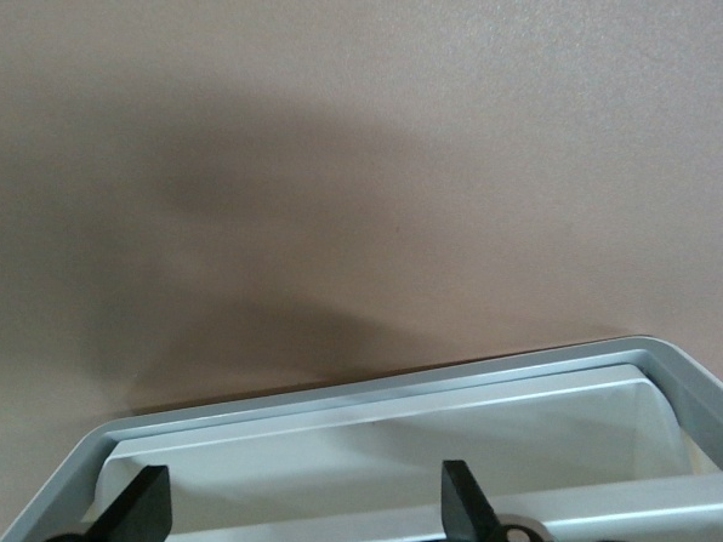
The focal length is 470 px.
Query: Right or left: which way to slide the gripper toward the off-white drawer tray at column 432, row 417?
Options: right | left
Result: right
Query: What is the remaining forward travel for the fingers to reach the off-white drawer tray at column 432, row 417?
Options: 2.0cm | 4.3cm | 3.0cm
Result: 4.3cm
